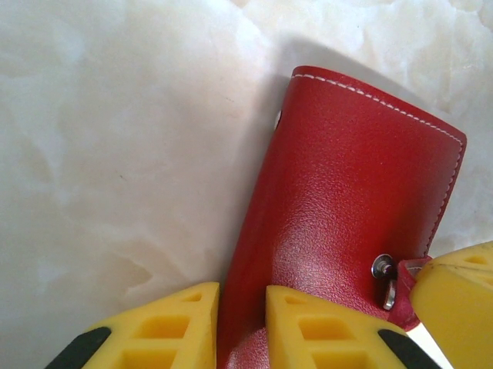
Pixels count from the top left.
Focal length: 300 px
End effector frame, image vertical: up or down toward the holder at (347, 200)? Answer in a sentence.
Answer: In the gripper's camera frame, the direction toward the holder at (347, 200) is up.
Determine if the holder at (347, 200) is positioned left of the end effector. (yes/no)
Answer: no
